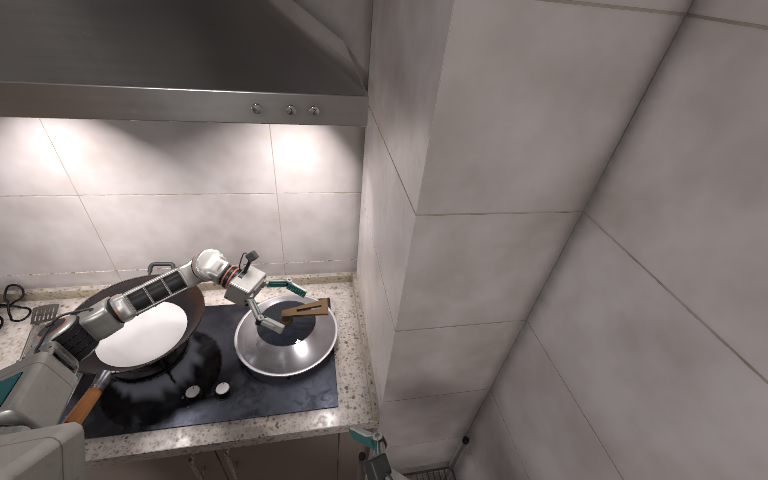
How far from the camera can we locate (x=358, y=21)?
888mm

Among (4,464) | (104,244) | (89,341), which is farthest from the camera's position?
(104,244)

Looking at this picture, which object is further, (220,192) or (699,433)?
(220,192)

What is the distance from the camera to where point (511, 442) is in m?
0.903

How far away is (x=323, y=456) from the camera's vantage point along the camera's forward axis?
1.188 meters

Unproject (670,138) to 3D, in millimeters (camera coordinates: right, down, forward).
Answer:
(384, -136, 477)

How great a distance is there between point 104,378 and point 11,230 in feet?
1.964

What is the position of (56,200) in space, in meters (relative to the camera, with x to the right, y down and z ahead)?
(-0.951, -0.115, 1.035)

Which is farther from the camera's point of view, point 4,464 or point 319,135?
point 319,135

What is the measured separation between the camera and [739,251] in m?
0.405

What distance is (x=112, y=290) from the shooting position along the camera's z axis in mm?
1108

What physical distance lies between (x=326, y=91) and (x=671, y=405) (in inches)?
26.23

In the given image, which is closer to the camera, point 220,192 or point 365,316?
point 220,192

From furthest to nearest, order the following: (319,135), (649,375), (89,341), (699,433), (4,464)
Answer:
1. (319,135)
2. (89,341)
3. (649,375)
4. (699,433)
5. (4,464)

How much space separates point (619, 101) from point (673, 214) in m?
0.176

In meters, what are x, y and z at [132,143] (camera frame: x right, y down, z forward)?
(-0.688, -0.264, 0.974)

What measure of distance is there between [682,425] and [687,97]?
430 mm

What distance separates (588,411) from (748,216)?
41.7 cm

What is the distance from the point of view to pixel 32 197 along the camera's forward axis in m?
1.017

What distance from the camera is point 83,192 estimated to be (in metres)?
1.034

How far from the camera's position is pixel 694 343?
456mm

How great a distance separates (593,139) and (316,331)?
90.4 centimetres

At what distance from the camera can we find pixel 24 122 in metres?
0.898
